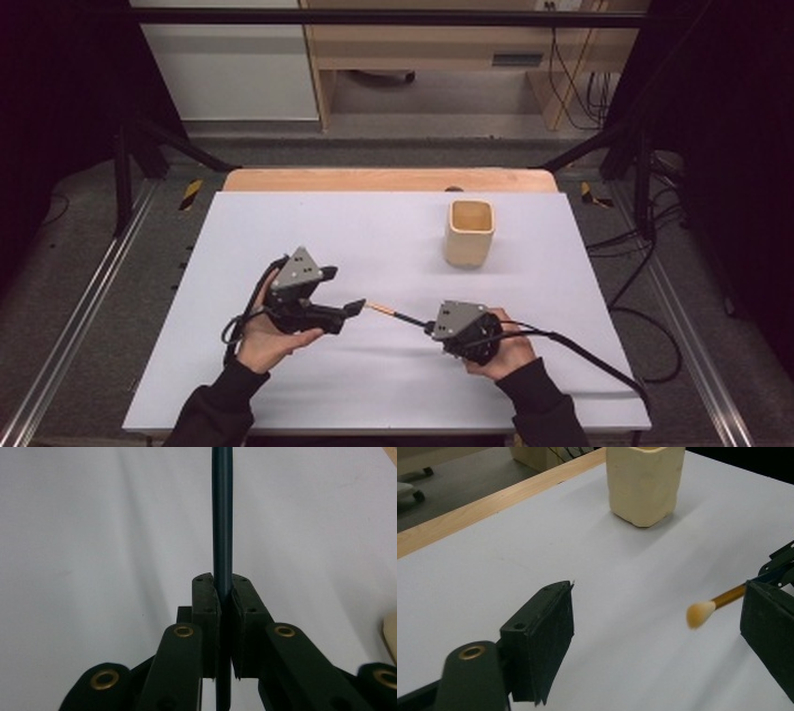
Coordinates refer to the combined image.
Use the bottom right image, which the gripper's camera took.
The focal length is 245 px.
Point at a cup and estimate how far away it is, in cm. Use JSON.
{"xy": [645, 481], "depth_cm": 28.7}
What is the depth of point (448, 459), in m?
1.14
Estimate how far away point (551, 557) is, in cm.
31.0
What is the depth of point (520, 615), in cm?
7.2
